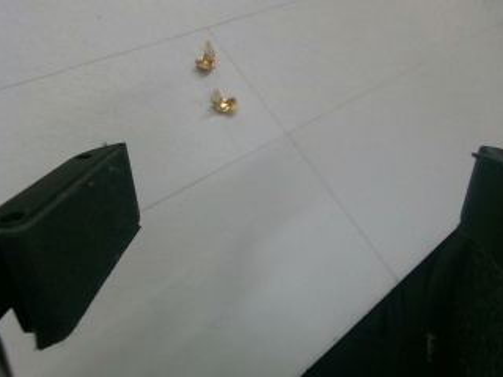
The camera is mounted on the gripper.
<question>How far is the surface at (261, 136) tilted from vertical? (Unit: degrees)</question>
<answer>Around 90°.</answer>
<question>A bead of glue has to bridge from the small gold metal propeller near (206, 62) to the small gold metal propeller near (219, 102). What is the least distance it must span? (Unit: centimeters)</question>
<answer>Around 1.5 centimetres.</answer>
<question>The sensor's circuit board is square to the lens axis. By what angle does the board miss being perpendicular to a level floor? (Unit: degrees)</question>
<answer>Around 64°.</answer>
